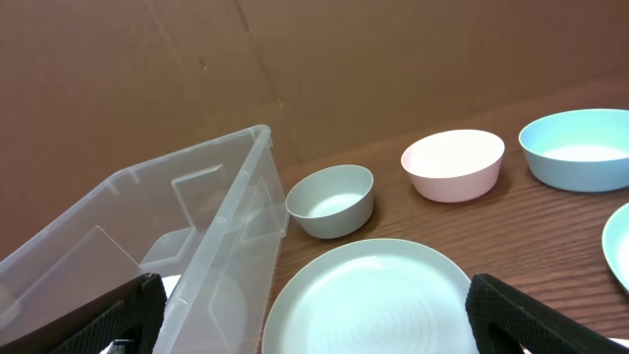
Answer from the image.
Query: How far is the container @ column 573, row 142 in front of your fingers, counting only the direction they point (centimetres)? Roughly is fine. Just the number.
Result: 30
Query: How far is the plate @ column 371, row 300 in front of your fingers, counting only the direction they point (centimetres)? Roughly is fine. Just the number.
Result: 15
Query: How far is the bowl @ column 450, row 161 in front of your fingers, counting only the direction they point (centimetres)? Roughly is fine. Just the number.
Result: 34
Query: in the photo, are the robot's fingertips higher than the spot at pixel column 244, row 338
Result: yes
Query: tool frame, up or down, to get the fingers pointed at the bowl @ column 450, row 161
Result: down
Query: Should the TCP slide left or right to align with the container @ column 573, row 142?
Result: right
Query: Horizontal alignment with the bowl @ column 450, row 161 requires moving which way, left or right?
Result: right
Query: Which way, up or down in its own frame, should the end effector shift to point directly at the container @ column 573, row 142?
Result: down
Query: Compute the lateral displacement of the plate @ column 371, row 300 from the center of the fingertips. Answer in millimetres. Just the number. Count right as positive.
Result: 56
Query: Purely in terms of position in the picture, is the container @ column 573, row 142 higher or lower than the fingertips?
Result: higher
